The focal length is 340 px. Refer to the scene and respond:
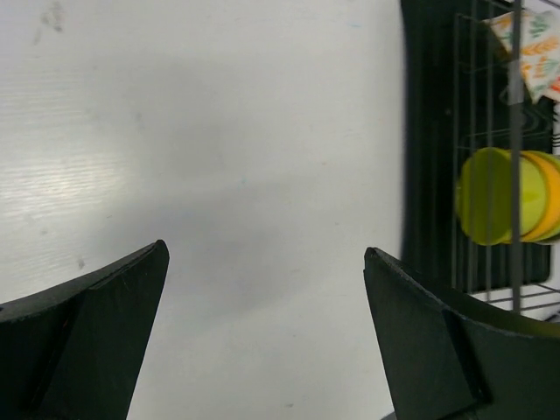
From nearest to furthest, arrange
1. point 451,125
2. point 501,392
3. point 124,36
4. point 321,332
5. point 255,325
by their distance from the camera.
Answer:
1. point 501,392
2. point 124,36
3. point 255,325
4. point 321,332
5. point 451,125

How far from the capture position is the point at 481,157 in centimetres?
39.8

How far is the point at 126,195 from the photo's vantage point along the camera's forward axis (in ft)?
1.058

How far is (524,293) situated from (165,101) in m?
0.642

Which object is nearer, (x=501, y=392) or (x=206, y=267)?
(x=501, y=392)

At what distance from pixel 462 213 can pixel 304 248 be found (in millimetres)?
206

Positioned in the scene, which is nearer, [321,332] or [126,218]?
[126,218]

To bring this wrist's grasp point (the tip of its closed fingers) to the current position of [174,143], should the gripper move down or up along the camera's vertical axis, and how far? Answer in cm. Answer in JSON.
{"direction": "up", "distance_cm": 8.6}

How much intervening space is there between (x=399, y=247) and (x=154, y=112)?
351mm

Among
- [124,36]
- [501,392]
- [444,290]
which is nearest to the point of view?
[501,392]

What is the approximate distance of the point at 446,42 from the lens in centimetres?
45.1

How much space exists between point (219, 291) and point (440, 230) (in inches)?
11.87

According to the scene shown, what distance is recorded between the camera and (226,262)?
36.6cm

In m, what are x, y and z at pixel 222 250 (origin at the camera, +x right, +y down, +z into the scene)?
(-0.059, 0.041, 0.364)

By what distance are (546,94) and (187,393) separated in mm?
549

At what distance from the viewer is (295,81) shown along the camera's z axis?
0.395m

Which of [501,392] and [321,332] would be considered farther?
[321,332]

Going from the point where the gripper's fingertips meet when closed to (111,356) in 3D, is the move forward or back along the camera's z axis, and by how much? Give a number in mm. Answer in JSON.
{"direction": "back", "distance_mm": 48}

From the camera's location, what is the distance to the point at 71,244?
304mm

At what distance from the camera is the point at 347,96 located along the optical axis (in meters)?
0.427

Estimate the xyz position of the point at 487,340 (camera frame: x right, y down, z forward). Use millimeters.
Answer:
(37, 23, 61)

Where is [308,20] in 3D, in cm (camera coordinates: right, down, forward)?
(3.5, -22.6, 40.0)

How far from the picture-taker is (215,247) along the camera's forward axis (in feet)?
1.183

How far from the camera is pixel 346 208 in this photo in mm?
430

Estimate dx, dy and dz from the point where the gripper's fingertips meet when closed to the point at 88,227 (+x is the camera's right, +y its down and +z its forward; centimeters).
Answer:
(-16.7, -0.4, 16.1)

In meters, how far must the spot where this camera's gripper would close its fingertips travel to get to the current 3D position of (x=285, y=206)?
0.246

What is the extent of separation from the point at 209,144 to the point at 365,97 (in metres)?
0.215
